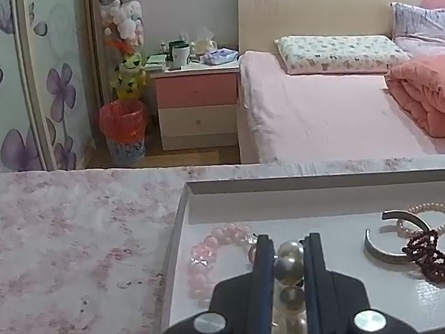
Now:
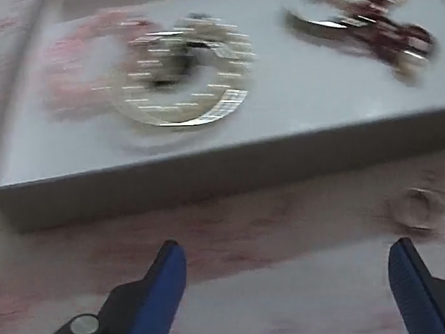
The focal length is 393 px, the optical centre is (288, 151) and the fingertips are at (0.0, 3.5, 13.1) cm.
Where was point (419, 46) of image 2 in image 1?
out of view
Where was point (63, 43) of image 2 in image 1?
[200, 247]
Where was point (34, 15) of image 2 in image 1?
[176, 220]
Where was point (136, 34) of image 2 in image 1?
[252, 248]
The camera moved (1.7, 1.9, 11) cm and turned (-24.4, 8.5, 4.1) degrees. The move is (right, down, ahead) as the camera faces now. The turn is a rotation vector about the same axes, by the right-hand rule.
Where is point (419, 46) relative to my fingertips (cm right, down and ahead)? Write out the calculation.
Match in image 1: out of view, so can't triangulate
Depth ≈ 23.8 cm
Right of the camera ≈ 8.4 cm
Down from the camera ≈ -6.8 cm
From the fingertips = (right, down, depth) - fingertips = (8.4, -6.8, 23.8) - (0.0, 3.5, 13.1) = (8.4, -10.3, 10.7) cm
Between the fingers? no
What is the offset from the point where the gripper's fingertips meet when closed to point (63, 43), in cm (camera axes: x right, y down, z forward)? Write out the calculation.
Match in image 1: (200, 247)
Lens distortion: too large to triangulate
Depth ≈ 21.6 cm
Right of the camera ≈ -14.5 cm
Down from the camera ≈ -7.0 cm
From the fingertips = (right, down, depth) - fingertips = (-14.5, -7.0, 21.6) - (0.0, 3.5, 13.1) = (-14.5, -10.5, 8.5) cm
Between the fingers? no
